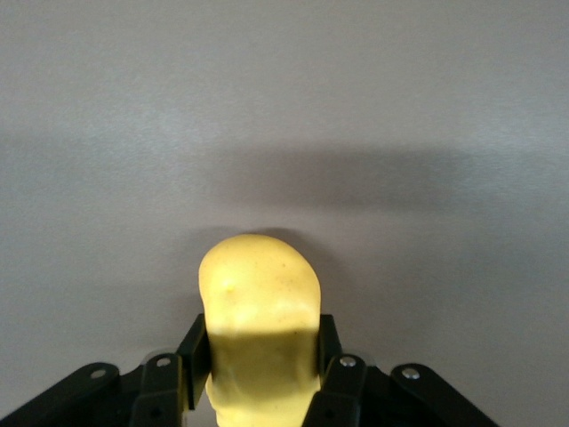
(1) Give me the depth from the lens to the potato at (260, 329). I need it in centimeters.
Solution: about 13 centimeters
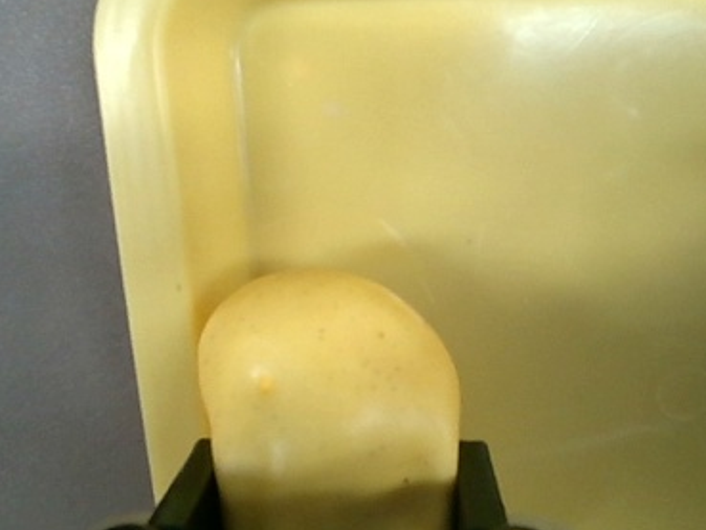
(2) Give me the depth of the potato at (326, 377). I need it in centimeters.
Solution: about 14 centimeters
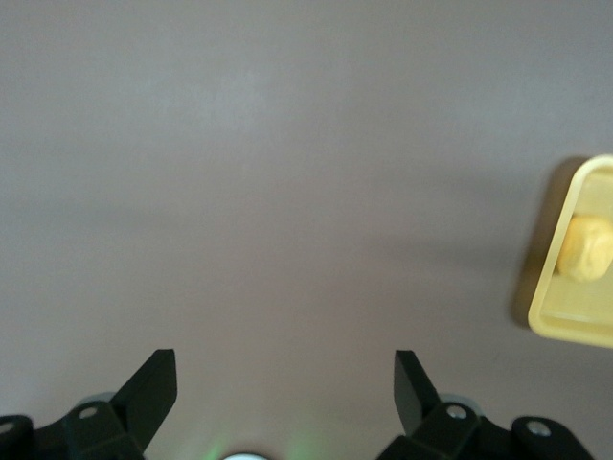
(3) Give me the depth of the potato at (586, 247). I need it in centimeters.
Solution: about 48 centimeters
